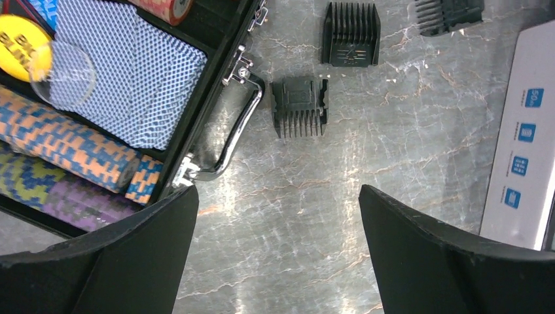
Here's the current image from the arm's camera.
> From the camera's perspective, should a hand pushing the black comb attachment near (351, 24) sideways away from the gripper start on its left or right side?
left
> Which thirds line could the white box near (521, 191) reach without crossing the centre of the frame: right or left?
right
